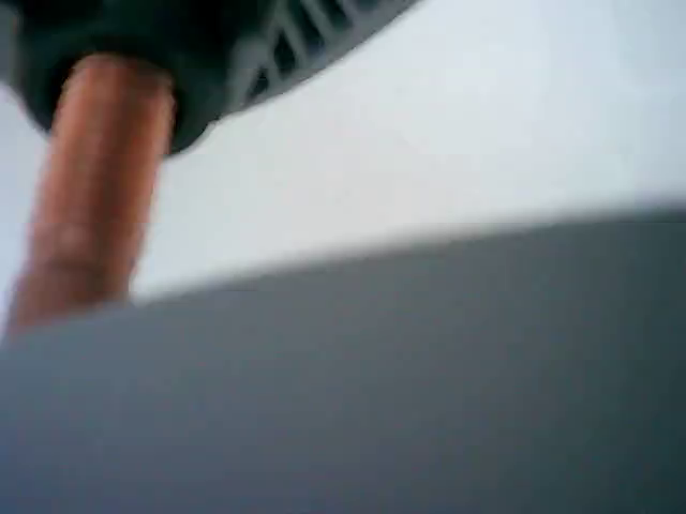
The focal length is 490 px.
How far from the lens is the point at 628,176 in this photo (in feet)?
0.984

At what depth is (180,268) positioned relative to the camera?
0.291m

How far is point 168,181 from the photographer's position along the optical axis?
35.0 centimetres

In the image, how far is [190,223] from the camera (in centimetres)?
31.8
